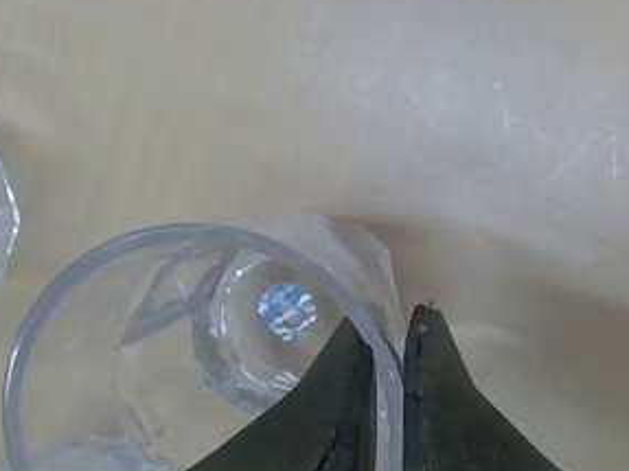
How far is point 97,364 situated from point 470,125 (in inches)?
4.45

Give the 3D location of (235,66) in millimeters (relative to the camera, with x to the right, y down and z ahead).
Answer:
(-18, -40, 211)

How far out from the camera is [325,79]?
0.200m

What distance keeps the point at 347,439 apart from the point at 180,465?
0.139 metres

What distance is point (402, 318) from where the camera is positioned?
0.194 metres

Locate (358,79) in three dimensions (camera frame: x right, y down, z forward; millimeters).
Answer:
(10, -35, 196)

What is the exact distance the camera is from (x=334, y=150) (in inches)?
7.89

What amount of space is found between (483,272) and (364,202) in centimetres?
3.2

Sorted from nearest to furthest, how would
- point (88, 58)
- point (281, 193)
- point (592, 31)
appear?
1. point (592, 31)
2. point (281, 193)
3. point (88, 58)

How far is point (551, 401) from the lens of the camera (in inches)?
7.14

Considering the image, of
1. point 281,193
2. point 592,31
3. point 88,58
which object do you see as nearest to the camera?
point 592,31

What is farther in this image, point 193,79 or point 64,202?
point 64,202

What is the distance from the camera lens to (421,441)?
0.089 meters

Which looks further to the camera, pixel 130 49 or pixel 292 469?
pixel 130 49

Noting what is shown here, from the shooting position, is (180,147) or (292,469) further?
(180,147)

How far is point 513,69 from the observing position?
179mm

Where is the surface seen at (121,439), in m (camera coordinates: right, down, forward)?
(-0.048, 0.051, 0.228)

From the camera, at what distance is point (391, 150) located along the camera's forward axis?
19.4 centimetres

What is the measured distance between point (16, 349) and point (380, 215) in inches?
4.29

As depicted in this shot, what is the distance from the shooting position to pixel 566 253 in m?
0.177

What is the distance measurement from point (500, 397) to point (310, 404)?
0.313 feet

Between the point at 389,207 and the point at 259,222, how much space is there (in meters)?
0.033

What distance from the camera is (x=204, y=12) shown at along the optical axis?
214 mm
